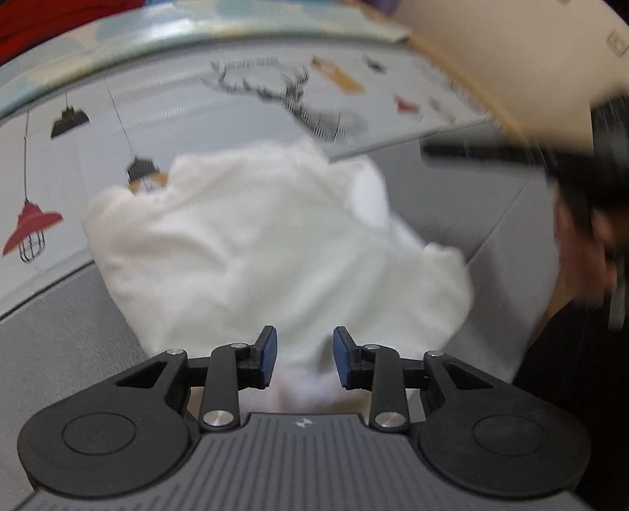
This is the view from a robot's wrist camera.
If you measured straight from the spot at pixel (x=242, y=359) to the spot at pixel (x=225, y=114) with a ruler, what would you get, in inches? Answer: around 12.8 inches
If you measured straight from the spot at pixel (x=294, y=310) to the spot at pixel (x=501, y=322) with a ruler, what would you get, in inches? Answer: around 11.1 inches
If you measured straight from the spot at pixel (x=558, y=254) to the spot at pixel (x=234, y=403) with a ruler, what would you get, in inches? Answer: around 26.9 inches
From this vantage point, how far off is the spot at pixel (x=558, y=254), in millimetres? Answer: around 457 millimetres
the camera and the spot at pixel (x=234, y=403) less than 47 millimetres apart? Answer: no
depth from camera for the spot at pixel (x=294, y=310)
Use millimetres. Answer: around 176 millimetres
